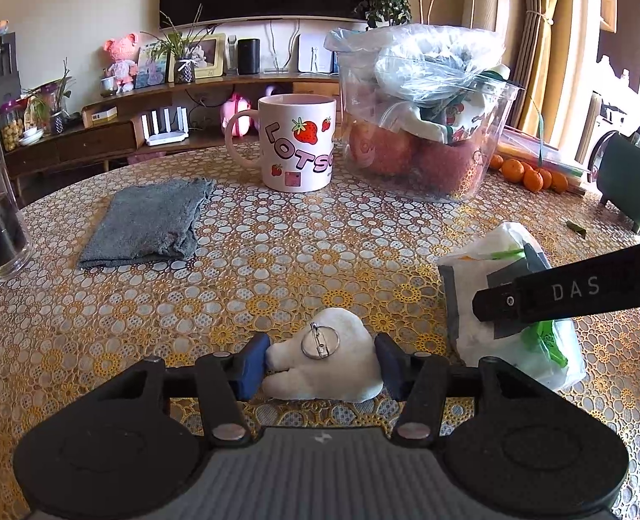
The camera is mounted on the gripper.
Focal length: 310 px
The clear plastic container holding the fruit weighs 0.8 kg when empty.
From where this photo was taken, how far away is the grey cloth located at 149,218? 26.0 cm
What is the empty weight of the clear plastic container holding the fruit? The clear plastic container weighs 0.8 kg when empty.
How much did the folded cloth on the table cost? I can't tell what the cloth cost from a photo.
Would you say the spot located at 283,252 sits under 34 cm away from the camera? yes
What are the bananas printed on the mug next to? The fruit printed on the mug are strawberries, not bananas.
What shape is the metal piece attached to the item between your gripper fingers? It is a round ring.
